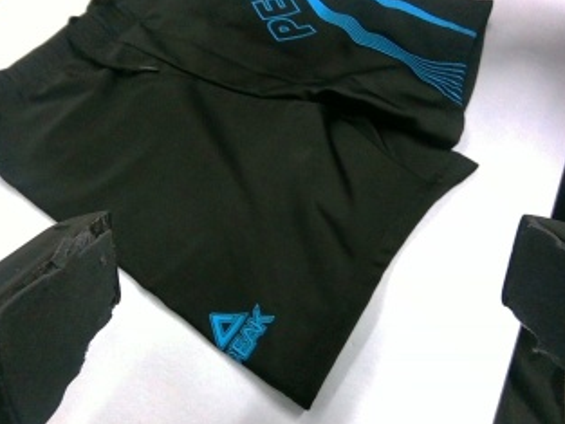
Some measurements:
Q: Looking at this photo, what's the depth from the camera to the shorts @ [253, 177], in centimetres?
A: Roughly 24.8 centimetres from the viewpoint.
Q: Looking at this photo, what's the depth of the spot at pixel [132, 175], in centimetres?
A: Roughly 25.1 centimetres from the viewpoint.
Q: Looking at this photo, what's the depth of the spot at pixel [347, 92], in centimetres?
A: Roughly 26.6 centimetres from the viewpoint.
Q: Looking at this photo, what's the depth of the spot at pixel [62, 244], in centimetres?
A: Roughly 7.3 centimetres from the viewpoint.
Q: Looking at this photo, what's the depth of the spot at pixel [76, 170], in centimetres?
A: Roughly 25.1 centimetres from the viewpoint.
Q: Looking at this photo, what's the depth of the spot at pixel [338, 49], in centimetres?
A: Roughly 32.5 centimetres from the viewpoint.
